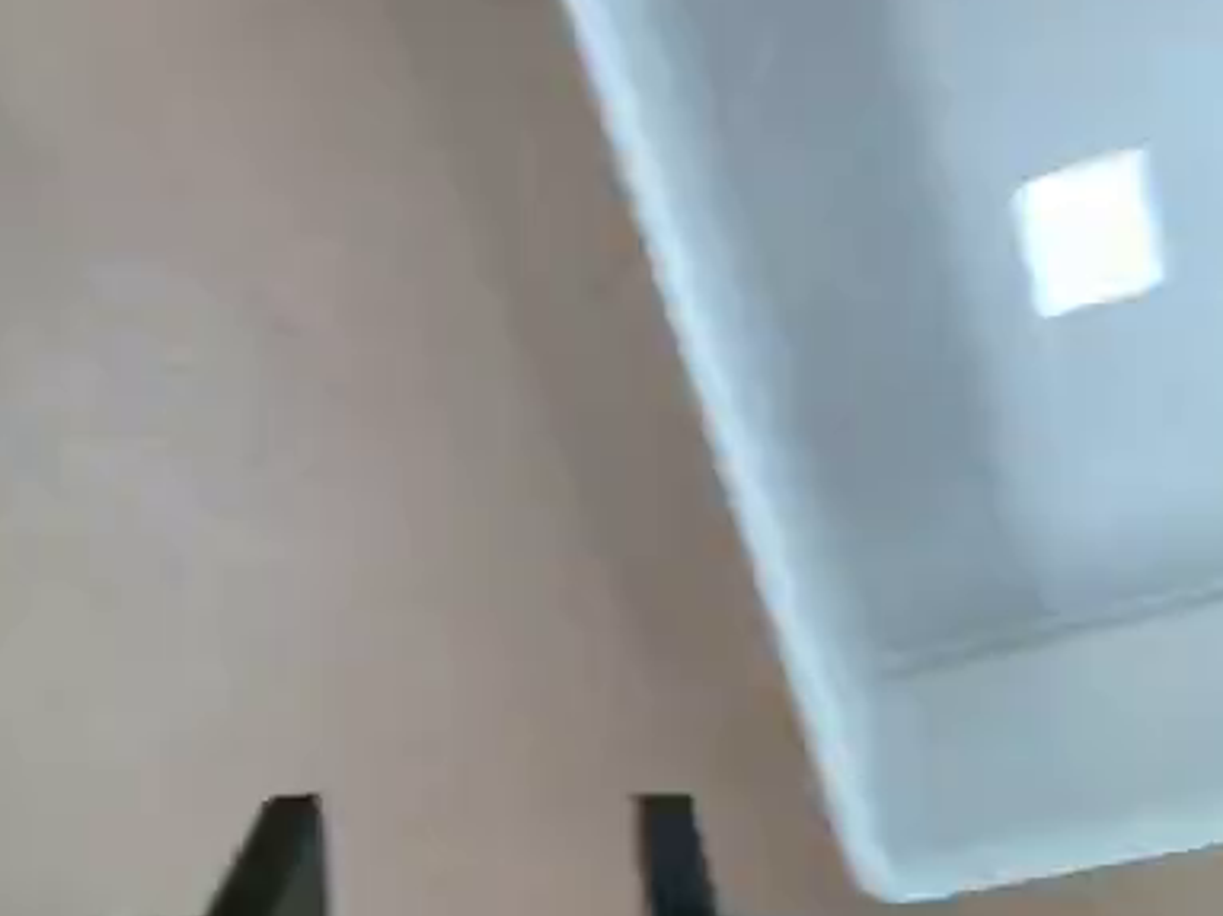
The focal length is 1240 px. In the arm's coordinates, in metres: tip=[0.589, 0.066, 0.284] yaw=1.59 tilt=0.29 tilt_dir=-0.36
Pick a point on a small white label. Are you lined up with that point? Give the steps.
Small white label: at (1084, 215)
Where the gripper would land: (623, 260)
Gap right in the image: about 0.146 m
Gap up in the image: about 0.019 m
Image right, in the arm's axes = (cos(yaw), sin(yaw)) = (cos(1.59), sin(1.59)) = (-0.019, 1.000)
Image up, in the arm's axes = (-sin(yaw), cos(yaw)) = (-1.000, -0.019)
Move = gap right * image right + gap up * image up = 0.146 * (-0.019, 1.000) + 0.019 * (-1.000, -0.019) = (-0.022, 0.146) m
New position = tip + move = (0.589, 0.066) + (-0.022, 0.146) = (0.567, 0.212) m
Length of the move = sqrt((-0.022)^2 + 0.146^2) = 0.148 m
Lined up (within 0.02 m)? 0.148 >= 0.02, so no
